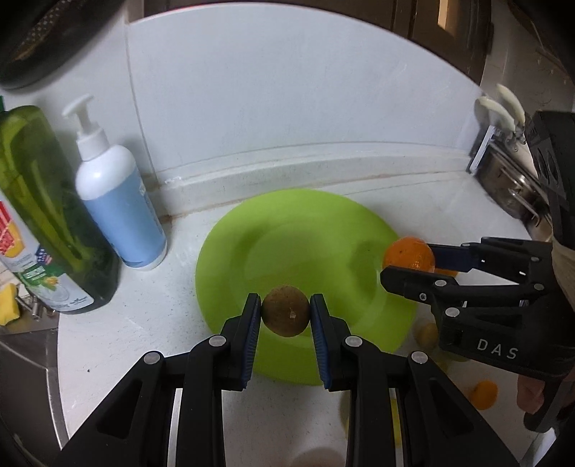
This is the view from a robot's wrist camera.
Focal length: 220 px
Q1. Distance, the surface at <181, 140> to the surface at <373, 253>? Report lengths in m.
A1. About 0.247 metres

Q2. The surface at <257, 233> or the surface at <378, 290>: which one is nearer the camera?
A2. The surface at <378, 290>

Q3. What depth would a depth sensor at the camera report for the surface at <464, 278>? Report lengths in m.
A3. About 0.221 metres

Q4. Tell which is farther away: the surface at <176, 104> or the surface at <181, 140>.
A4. The surface at <181, 140>

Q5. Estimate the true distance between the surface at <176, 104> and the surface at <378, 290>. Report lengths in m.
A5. About 0.279 metres

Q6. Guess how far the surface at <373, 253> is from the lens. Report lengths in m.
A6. About 0.229 metres

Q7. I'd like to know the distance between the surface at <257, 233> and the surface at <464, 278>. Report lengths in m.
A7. About 0.278 metres

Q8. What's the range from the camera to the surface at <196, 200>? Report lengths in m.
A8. About 0.259 metres

